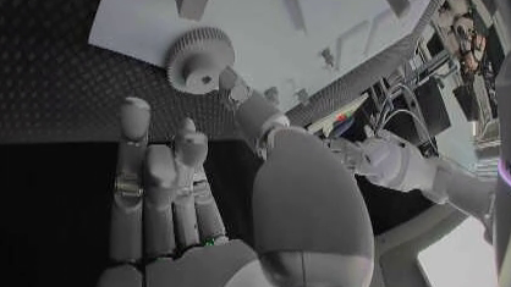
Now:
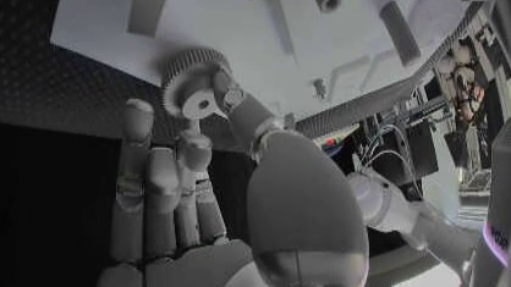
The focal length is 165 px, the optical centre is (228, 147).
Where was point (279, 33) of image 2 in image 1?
[290, 11]
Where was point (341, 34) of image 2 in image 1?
[342, 2]
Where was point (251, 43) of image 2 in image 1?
[267, 23]
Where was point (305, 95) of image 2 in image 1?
[315, 67]
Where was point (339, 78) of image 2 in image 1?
[344, 45]
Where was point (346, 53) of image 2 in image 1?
[348, 19]
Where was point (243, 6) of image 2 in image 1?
out of view
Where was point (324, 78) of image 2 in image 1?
[331, 47]
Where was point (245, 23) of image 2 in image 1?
[262, 6]
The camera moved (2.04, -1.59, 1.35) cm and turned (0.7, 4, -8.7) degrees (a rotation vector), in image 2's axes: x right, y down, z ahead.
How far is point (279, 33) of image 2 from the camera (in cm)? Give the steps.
Same point in image 1: (290, 11)
Lens distortion: too large to triangulate
Depth ≈ 11.1 cm
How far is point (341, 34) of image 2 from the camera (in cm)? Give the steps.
Same point in image 1: (342, 2)
Lens distortion: too large to triangulate
Depth ≈ 10.3 cm
